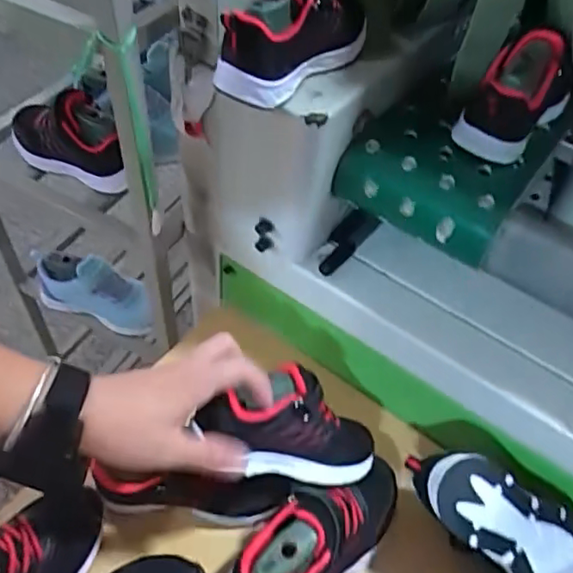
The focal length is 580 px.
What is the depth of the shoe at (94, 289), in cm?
80.8
